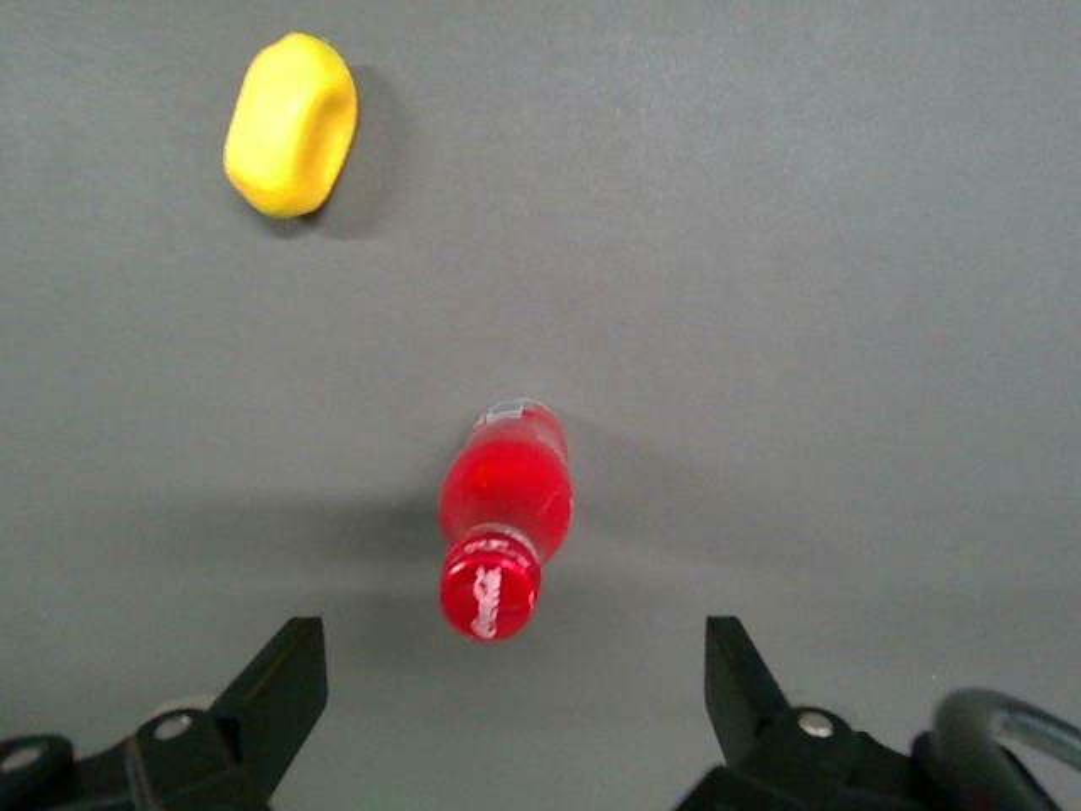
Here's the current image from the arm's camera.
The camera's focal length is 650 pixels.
Question: To grasp the bottle cap at (494, 566), what opening width is needed?
Answer: 0.025 m

